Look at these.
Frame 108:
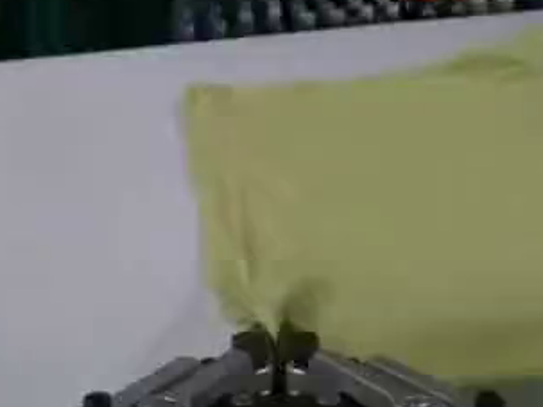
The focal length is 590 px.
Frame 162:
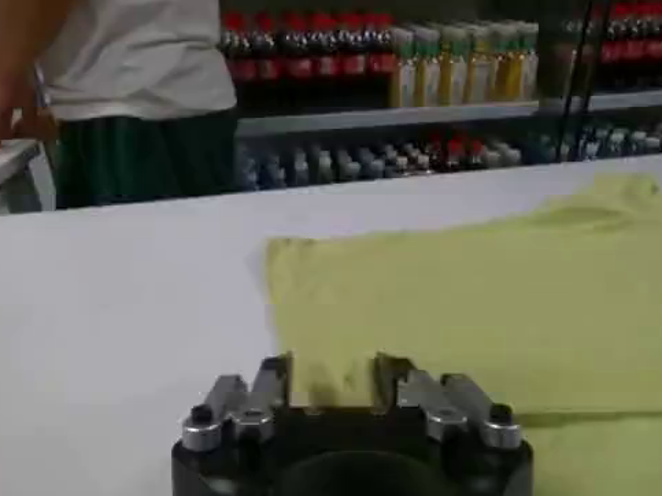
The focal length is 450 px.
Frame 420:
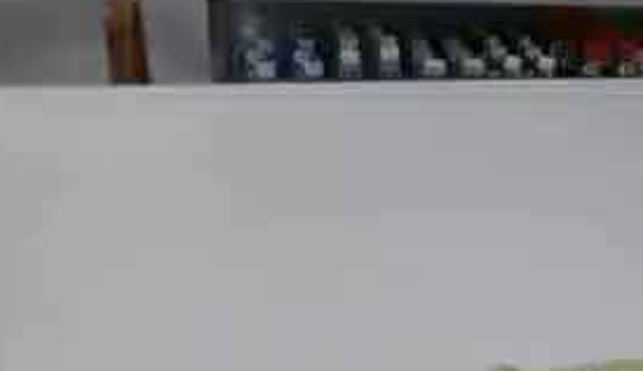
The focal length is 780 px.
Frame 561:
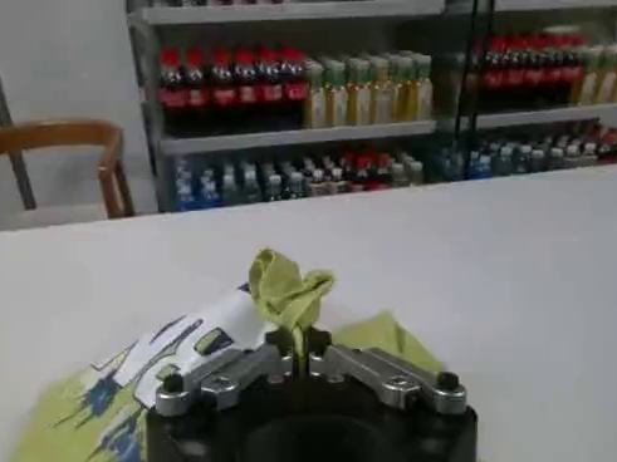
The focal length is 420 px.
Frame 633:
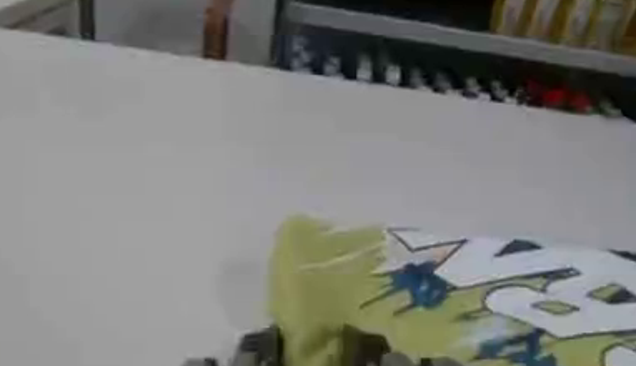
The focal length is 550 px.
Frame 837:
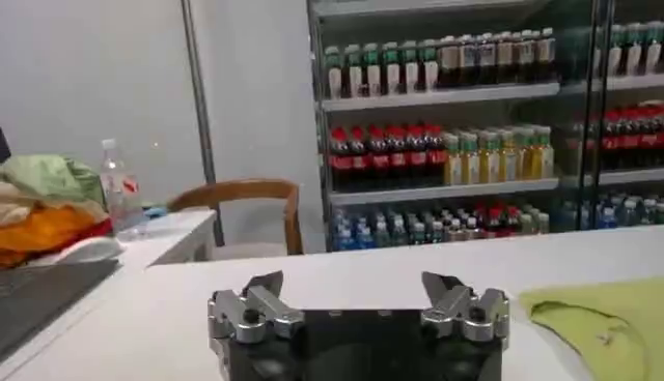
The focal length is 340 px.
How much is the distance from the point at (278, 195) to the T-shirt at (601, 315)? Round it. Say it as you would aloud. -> one hundred thirty-three centimetres
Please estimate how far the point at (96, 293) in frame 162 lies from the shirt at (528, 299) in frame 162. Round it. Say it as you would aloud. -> thirty-one centimetres
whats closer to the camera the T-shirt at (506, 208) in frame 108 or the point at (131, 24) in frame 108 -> the T-shirt at (506, 208) in frame 108
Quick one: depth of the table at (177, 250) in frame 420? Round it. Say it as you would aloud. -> thirty-seven centimetres
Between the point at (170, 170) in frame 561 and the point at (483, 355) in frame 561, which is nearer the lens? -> the point at (483, 355) in frame 561
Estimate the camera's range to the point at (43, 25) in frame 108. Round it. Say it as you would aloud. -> eighty-seven centimetres
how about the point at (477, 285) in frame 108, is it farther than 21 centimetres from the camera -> yes
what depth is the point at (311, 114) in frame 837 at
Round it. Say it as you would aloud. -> one hundred eighty-one centimetres
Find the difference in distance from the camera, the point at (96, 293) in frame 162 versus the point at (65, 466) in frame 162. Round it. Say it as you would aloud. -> thirteen centimetres
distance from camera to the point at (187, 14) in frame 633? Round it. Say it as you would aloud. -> one hundred eighty-two centimetres
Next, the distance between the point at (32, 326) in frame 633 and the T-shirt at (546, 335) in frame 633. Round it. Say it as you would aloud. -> twenty-two centimetres
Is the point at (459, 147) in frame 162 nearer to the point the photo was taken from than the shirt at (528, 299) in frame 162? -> no
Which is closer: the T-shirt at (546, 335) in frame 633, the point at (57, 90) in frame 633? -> the T-shirt at (546, 335) in frame 633
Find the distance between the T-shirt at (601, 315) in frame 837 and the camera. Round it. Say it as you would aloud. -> thirty-seven centimetres
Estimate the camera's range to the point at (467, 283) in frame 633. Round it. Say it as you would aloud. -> twenty-seven centimetres
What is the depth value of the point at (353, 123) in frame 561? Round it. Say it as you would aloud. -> one hundred thirty-seven centimetres
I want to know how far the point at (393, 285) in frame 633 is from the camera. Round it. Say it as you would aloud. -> twenty-seven centimetres
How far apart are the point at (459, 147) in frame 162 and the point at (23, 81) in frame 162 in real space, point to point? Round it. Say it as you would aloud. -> one hundred eight centimetres
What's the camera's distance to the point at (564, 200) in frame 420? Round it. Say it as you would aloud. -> forty-two centimetres
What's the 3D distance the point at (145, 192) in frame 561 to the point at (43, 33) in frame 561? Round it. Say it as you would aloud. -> seventy-one centimetres
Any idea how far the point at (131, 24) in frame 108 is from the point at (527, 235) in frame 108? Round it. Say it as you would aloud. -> seventy-six centimetres
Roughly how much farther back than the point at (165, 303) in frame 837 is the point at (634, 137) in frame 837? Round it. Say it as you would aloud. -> eighty-four centimetres
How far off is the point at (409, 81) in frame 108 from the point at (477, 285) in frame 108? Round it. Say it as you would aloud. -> twenty-nine centimetres
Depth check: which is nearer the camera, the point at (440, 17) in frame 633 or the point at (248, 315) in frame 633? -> the point at (248, 315) in frame 633
